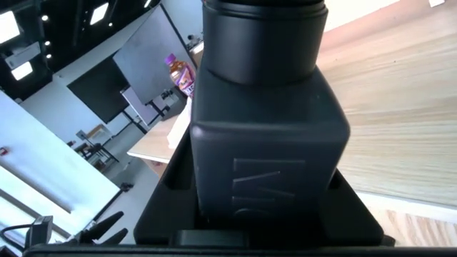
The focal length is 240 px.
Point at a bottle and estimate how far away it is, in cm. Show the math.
Pixel: (181, 71)
Endpoints: (174, 82), (190, 66)
Span in the image = sqrt((190 - 174)^2 + (82 - 66)^2) = 23 px
Actual span ≈ 6.3 cm
Depth = focal length * actual span / span in the image = 240 * 6.3 / 23 = 65.7 cm
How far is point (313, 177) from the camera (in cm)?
6.1
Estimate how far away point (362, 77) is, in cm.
38.0
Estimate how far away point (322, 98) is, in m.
0.061
